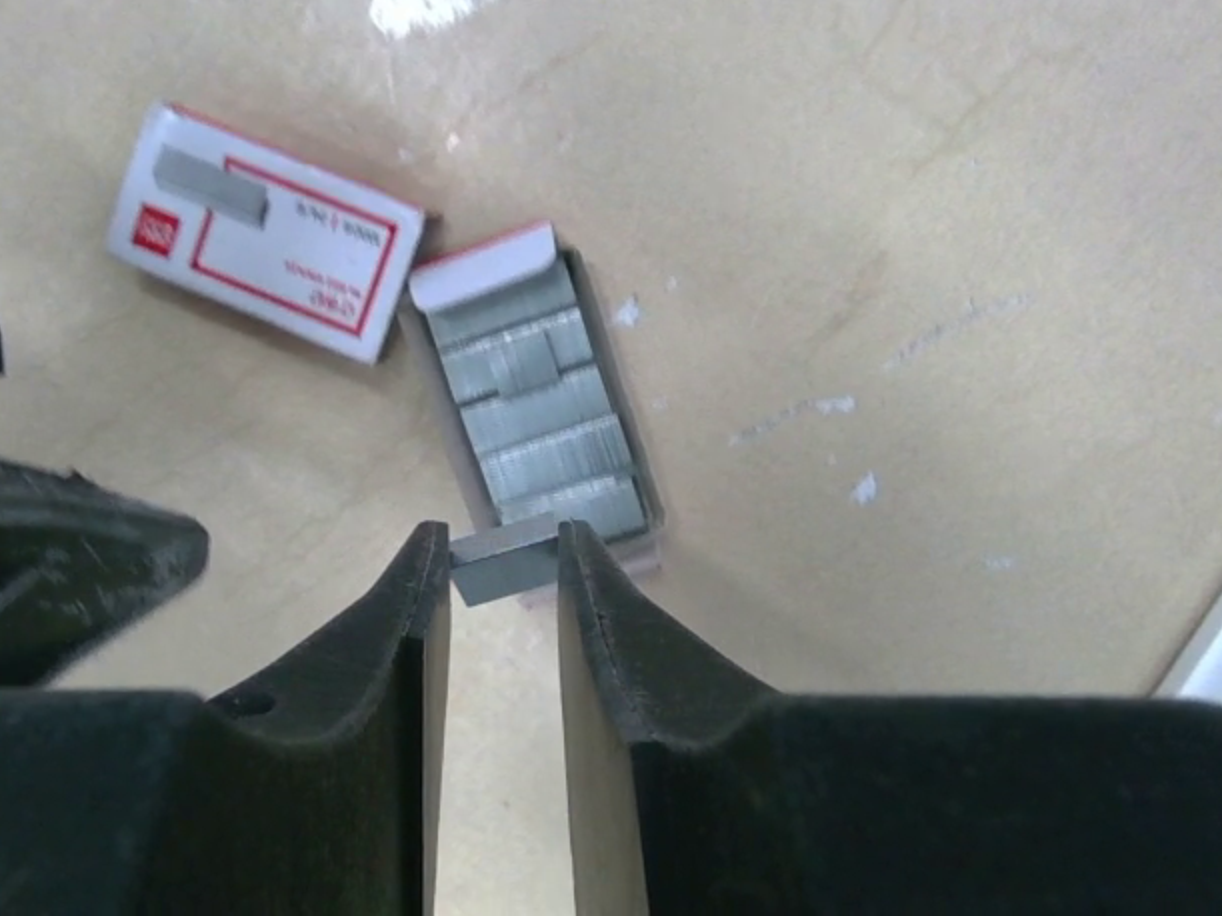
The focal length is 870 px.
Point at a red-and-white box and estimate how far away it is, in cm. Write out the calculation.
Position in the image: (301, 261)
Opposite edges: (127, 173), (401, 289)
Size in pixels = √((401 - 127)² + (289 - 173)²) = 298 px
Actual size ≈ 6.8 cm
Depth = focal length × actual size / size in pixels = 870 × 6.8 / 298 = 19.9 cm
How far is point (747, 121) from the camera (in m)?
0.20
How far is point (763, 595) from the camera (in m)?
0.21
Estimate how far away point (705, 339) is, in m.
0.21
